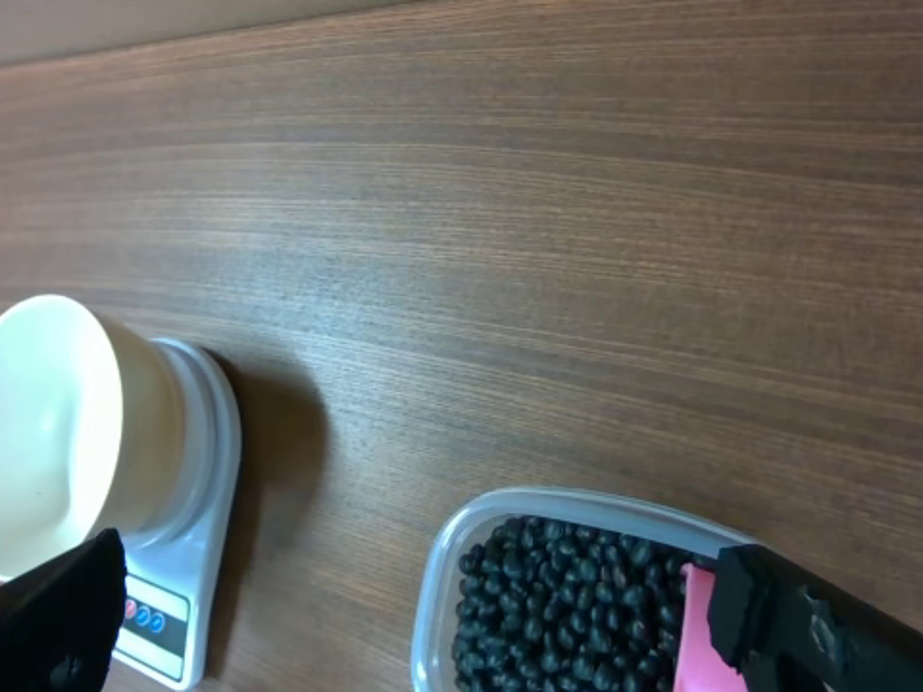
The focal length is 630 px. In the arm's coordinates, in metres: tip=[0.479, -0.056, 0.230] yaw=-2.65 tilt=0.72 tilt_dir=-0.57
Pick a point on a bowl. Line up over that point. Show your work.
Bowl: pixel (31, 433)
Where the gripper would land: (598, 505)
Offset right in the picture ≈ -0.379 m
Offset up in the picture ≈ 0.033 m
Picture right, in the arm's axes = (cos(yaw), sin(yaw)) = (cos(-2.65), sin(-2.65)) = (-0.882, -0.472)
Picture up, in the arm's axes = (-sin(yaw), cos(yaw)) = (0.472, -0.882)
Move = offset right · picture right + offset up · picture up = -0.379 · (-0.882, -0.472) + 0.033 · (0.472, -0.882) = (0.350, 0.150) m
New position = tip + move = (0.479, -0.056) + (0.350, 0.150) = (0.829, 0.094) m
Distance to move = √(0.350² + 0.150²) = 0.381 m
Already lined up (within 0.02 m)? 0.381 ≥ 0.02, so no
